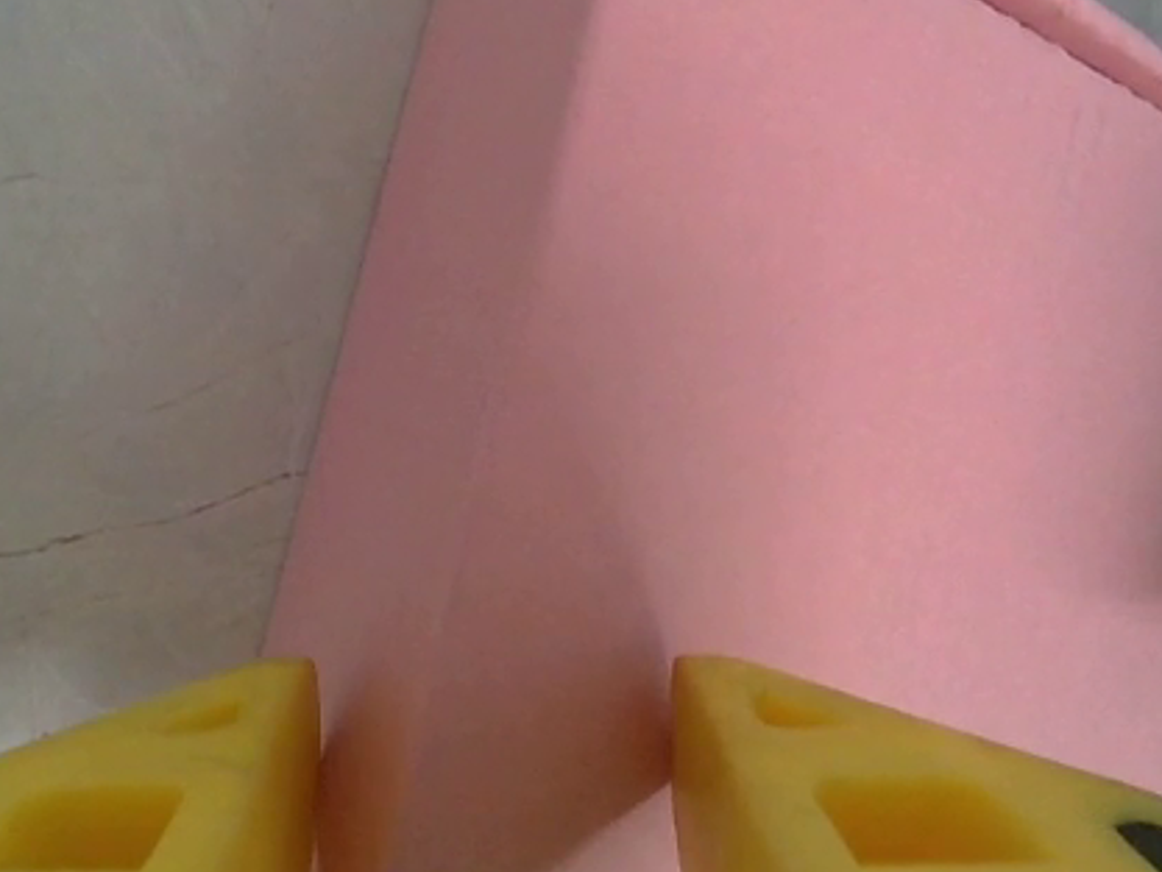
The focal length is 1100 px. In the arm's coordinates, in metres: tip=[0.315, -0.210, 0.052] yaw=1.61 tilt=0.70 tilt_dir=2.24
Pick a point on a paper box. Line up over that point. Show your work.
Paper box: at (862, 330)
Spot straight below the gripper: (492, 718)
Offset right in the image ≈ 0.034 m
Offset up in the image ≈ 0.032 m
Image right, in the arm's axes = (cos(yaw), sin(yaw)) = (cos(1.61), sin(1.61)) = (-0.039, 0.999)
Image up, in the arm's axes = (-sin(yaw), cos(yaw)) = (-0.999, -0.039)
Move = offset right * image right + offset up * image up = 0.034 * (-0.039, 0.999) + 0.032 * (-0.999, -0.039) = (-0.033, 0.033) m
Goal = tip + move = (0.315, -0.210) + (-0.033, 0.033) = (0.282, -0.177) m
Distance to move = sqrt((-0.033)^2 + 0.033^2) = 0.047 m
Already lined up (within 0.02 m)? 0.047 >= 0.02, so no
